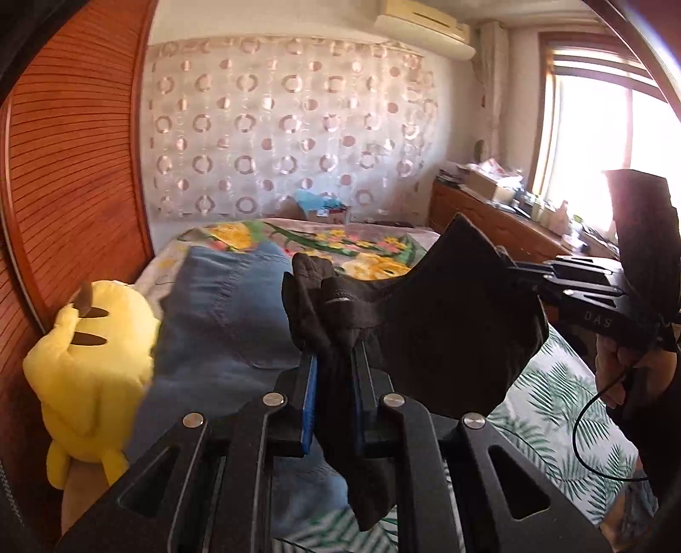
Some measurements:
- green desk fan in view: No
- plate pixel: Not in frame
- pixel of the cluttered wooden dresser: column 490, row 217
